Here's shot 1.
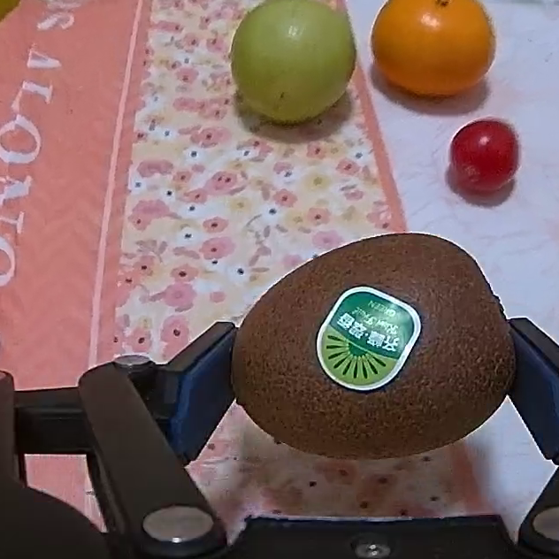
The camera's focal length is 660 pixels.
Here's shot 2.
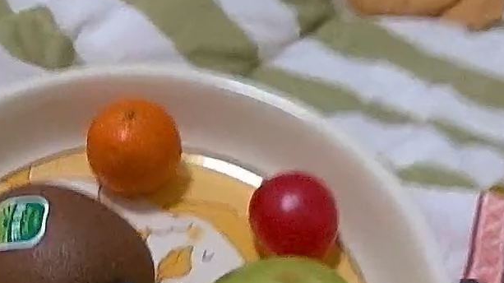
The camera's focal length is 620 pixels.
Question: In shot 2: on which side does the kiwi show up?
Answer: Left

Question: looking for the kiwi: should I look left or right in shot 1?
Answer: Right

